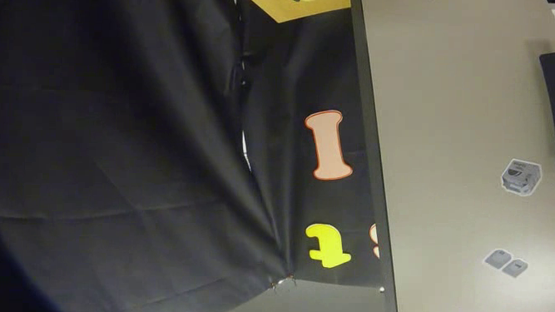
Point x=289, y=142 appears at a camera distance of 118.7 centimetres.
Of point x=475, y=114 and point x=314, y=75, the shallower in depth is point x=475, y=114.
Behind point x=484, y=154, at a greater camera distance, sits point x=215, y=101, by 80.2 centimetres.
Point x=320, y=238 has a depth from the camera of 120.5 centimetres.
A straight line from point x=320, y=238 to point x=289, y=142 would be 52.8 centimetres long.
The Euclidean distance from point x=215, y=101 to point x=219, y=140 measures 16.5 centimetres.
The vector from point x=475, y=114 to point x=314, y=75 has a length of 90.2 centimetres.
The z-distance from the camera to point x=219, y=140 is 102.4 centimetres.
